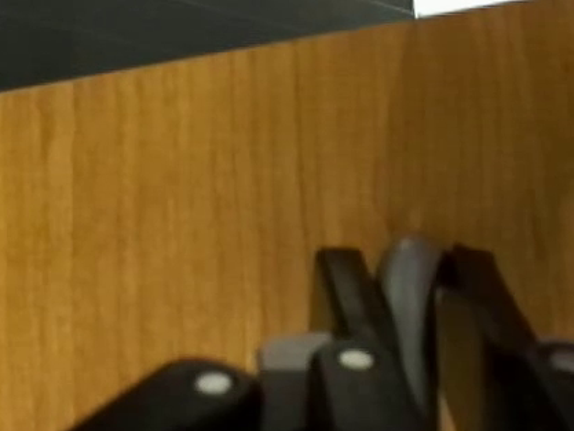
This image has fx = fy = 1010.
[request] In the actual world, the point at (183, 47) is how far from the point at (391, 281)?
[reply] About 28.9 in.
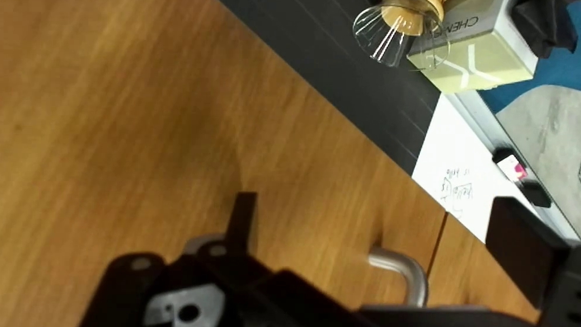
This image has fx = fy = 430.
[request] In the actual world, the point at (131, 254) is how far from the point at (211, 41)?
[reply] About 3.6 in.
